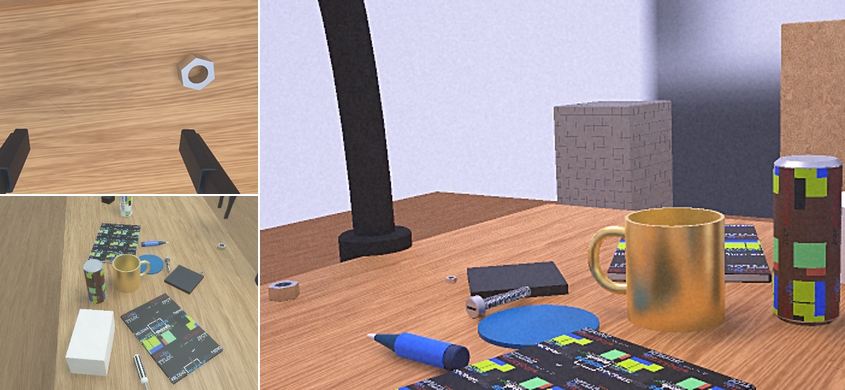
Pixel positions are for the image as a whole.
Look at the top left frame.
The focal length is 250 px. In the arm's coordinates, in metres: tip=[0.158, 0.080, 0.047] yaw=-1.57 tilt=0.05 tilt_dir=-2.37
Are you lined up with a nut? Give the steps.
Nut: at (200, 77)
Going straight down, the gripper lands at: (100, 66)
Gap right in the image: about 0.085 m
Gap up in the image: about -0.009 m
Image right, in the arm's axes = (cos(yaw), sin(yaw)) = (cos(-1.57), sin(-1.57)) = (0.001, -1.000)
Image up, in the arm's axes = (-sin(yaw), cos(yaw)) = (1.000, 0.001)
Move = gap right * image right + gap up * image up = 0.085 * (0.001, -1.000) + (-0.009) * (1.000, 0.001) = (-0.009, -0.085) m
New position = tip + move = (0.158, 0.080) + (-0.009, -0.085) = (0.149, -0.005) m
Length of the move = sqrt((-0.009)^2 + (-0.085)^2) = 0.085 m
Lined up (within 0.02 m)? 0.085 >= 0.02, so no
